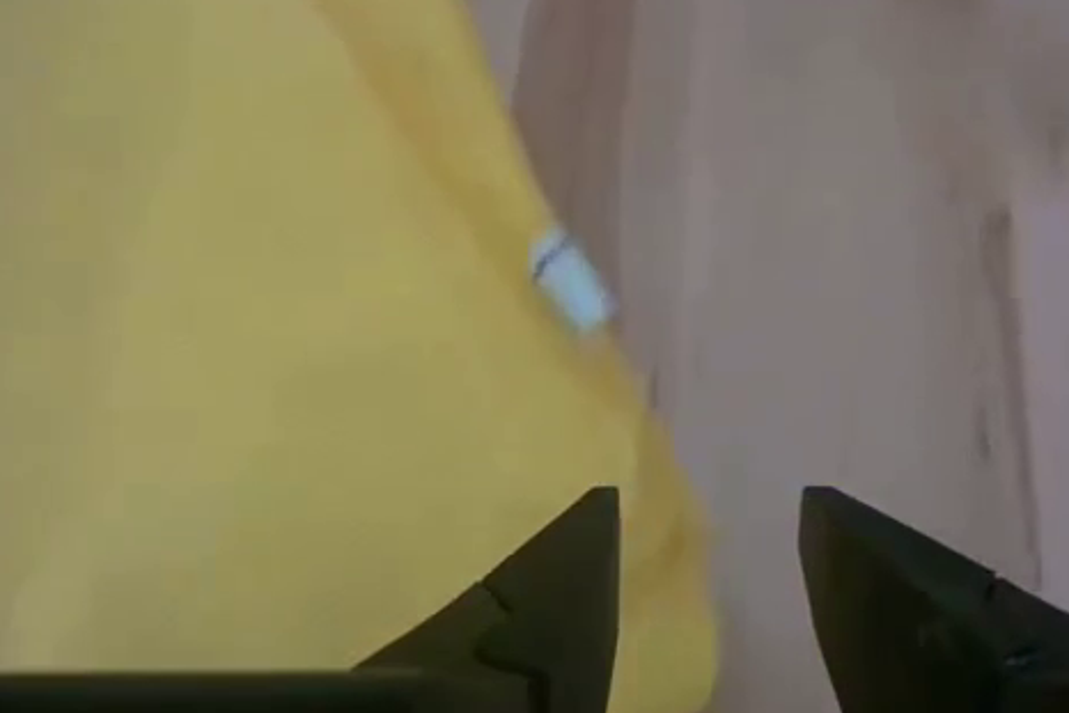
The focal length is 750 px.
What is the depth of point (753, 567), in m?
0.157
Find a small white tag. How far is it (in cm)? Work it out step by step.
Position in the image: (563, 273)
Edges: (539, 240), (605, 322)
Size in pixels = sqrt((605 - 539)**2 + (322 - 240)**2) = 105 px
Actual size ~ 2.4 cm
Distance from the camera = focal length * actual size / size in pixels = 750 * 2.4 / 105 = 17.1 cm
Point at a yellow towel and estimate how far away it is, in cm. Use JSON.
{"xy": [262, 404], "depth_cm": 14.8}
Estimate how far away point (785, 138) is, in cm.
19.0
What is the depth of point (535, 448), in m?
0.156
